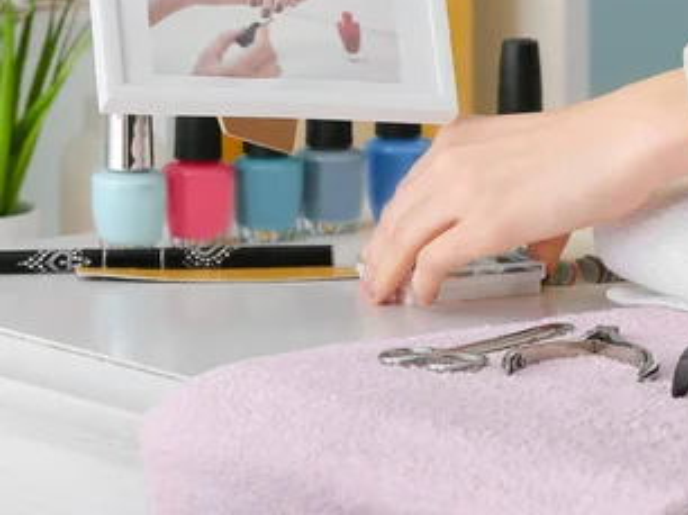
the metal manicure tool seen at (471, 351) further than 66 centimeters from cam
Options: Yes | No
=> Yes
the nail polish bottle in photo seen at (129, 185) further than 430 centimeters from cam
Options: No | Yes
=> No
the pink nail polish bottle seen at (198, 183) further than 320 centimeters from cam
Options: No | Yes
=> No
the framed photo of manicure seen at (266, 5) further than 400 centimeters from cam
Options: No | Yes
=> No
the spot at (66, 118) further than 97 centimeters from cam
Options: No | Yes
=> Yes
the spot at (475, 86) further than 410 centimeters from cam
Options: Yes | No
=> No
